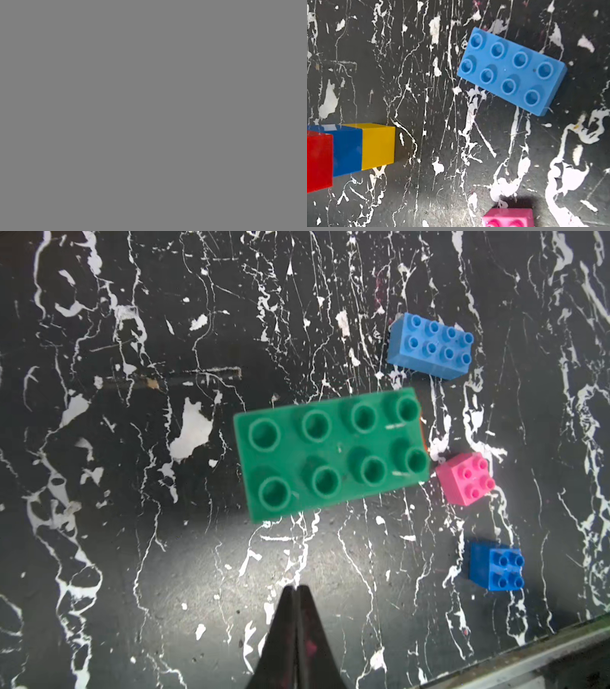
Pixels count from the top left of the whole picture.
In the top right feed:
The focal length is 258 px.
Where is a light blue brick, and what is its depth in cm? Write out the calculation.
Position in the image: (513, 72)
Endpoints: (463, 54), (557, 92)
Apparent size = √((557 - 463)² + (92 - 54)²) = 101 px
Real size ≈ 6.5 cm
Distance from the camera = focal length × real size / apparent size = 258 × 6.5 / 101 = 16.6 cm
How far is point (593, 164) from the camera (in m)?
0.162
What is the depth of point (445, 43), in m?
0.204
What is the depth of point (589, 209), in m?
0.165
